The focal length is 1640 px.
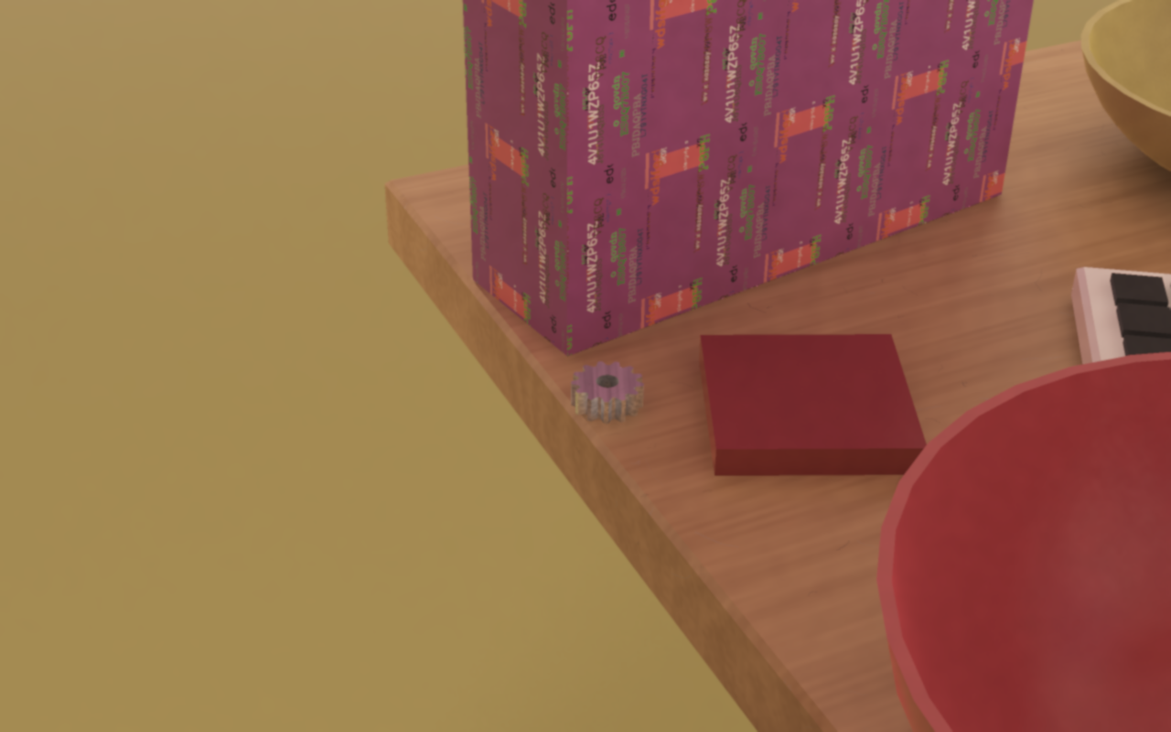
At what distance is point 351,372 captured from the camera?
1.808 m

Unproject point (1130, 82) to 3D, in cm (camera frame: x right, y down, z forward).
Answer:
(21.8, -11.3, 65.8)

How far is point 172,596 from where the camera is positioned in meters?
1.502

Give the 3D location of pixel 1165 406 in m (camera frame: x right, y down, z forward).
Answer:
(0.140, 0.010, 0.396)

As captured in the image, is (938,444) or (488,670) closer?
(938,444)

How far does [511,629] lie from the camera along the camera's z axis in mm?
1469

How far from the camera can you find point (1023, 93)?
0.691 m

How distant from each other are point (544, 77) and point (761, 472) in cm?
13.0

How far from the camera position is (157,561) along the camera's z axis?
5.061 feet

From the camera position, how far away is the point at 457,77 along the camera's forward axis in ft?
8.110

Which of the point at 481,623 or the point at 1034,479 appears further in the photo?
the point at 481,623

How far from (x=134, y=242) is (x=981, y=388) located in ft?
5.552

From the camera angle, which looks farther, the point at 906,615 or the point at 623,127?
the point at 623,127

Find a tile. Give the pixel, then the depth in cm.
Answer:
[808, 405], 48.3 cm

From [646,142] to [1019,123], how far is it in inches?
9.22

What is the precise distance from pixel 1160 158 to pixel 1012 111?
0.058 m

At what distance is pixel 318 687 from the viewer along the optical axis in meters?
1.407

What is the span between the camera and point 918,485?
1.159ft
